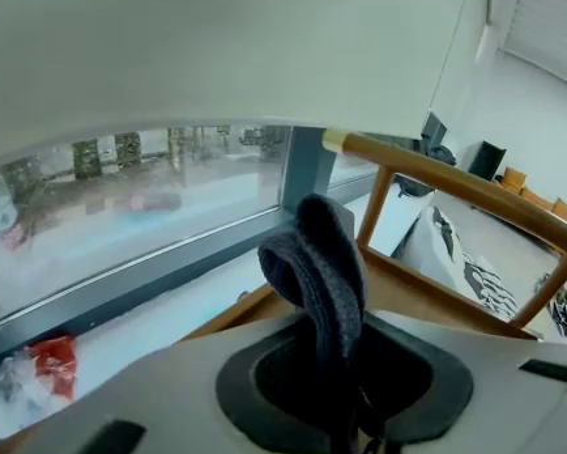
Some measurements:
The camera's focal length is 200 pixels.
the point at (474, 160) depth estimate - 79.6 inches
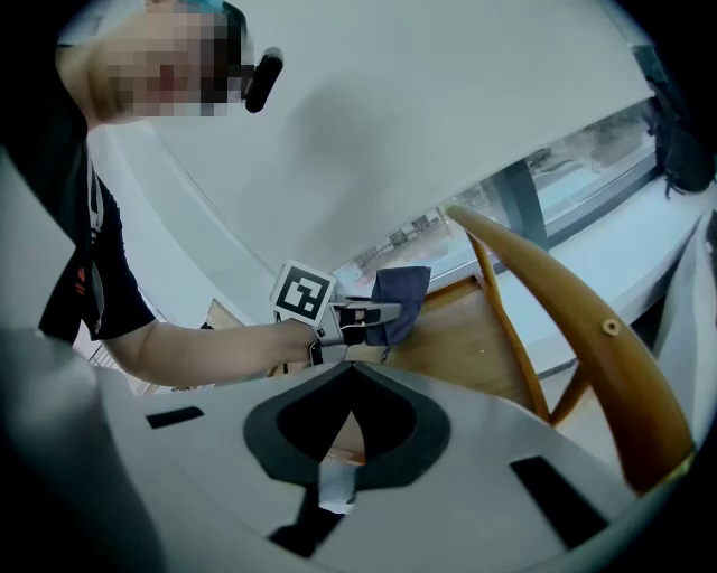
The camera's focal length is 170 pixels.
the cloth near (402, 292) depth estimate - 10.6 inches
